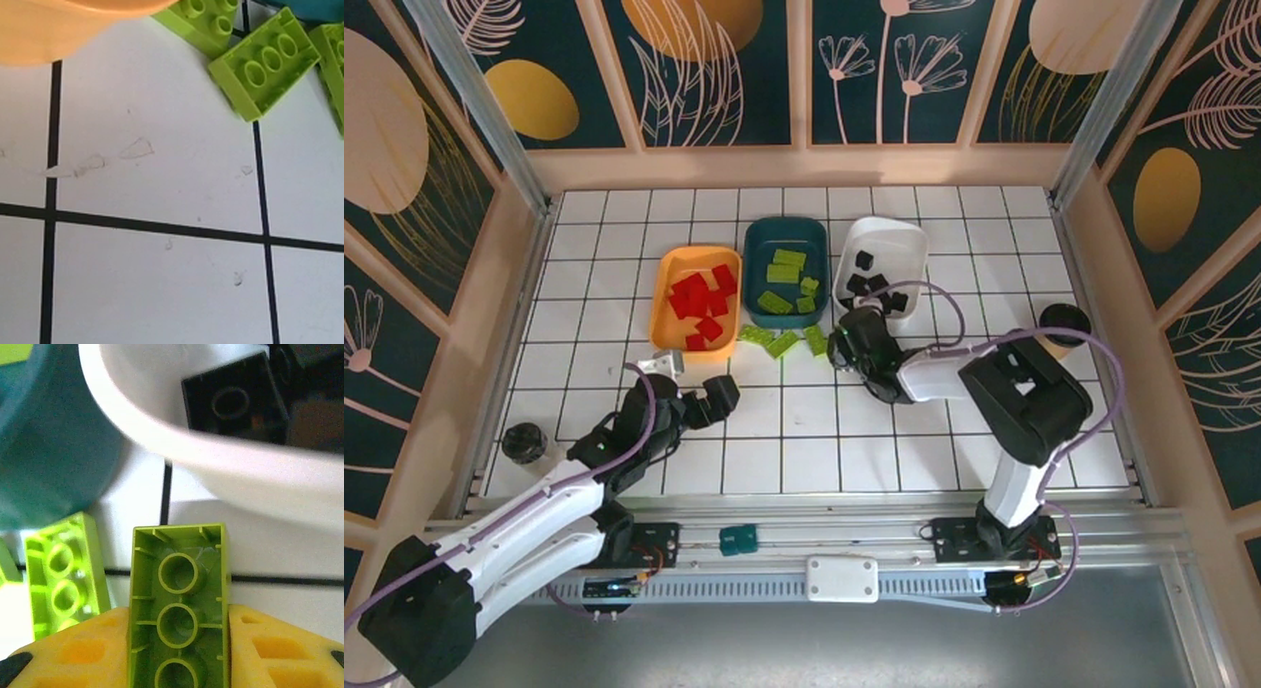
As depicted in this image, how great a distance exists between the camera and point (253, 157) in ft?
0.799

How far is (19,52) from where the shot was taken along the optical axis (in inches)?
6.39

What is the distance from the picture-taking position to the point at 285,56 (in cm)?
25.7

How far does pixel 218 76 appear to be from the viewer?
0.235m

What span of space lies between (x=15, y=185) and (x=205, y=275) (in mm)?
82

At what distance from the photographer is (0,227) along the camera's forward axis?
0.167 metres

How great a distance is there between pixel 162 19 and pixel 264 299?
125 millimetres

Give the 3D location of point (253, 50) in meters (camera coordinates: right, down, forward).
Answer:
(0.038, -0.057, 0.252)

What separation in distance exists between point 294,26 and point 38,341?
0.192 m

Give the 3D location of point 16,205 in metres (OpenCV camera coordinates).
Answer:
(-0.050, 0.011, 0.172)

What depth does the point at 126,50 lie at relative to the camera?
216 millimetres

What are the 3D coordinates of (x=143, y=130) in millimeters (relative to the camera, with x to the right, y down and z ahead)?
(-11, -17, 211)

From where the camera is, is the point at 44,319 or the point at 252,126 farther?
the point at 252,126

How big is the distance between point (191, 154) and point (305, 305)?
0.083m

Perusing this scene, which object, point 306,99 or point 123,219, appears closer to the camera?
point 123,219

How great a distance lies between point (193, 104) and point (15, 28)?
0.336 feet

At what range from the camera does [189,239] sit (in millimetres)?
210

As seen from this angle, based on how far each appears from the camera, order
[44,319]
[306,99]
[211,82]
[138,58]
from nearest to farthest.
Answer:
[44,319] < [138,58] < [211,82] < [306,99]

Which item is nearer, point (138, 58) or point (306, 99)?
point (138, 58)

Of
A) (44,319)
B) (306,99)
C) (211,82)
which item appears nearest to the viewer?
(44,319)

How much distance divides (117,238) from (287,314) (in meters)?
0.086

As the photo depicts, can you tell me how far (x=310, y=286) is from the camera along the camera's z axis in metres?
0.243

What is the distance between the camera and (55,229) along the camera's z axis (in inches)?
7.00
